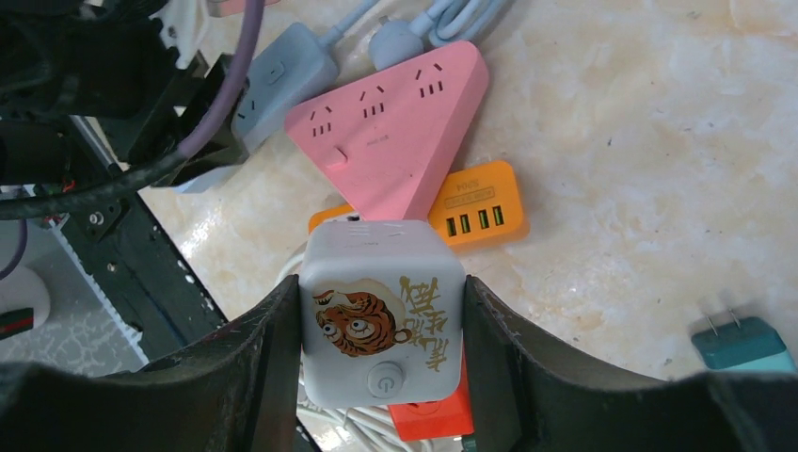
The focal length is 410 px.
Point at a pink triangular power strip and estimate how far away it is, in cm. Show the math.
Location: (380, 129)
Edge pixels: (376, 74), (429, 208)
Span in the image = √((429 − 376)² + (208 − 74)²) = 144 px
Real span ≈ 10.0 cm
Depth = focal length × real span ÷ span in the image = 410 × 10.0 ÷ 144 = 28.5 cm
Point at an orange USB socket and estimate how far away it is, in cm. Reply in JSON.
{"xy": [477, 218], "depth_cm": 26.3}
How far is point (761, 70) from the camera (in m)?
0.235
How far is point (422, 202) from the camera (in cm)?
26.1
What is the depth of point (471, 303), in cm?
12.2
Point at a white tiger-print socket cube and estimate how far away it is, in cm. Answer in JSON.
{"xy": [383, 273], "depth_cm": 13.0}
